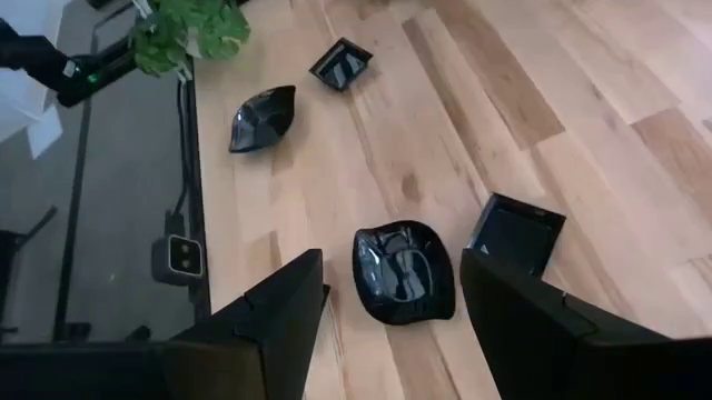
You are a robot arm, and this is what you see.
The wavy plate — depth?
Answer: 31.0 centimetres.
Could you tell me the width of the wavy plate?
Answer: 8.3 centimetres.
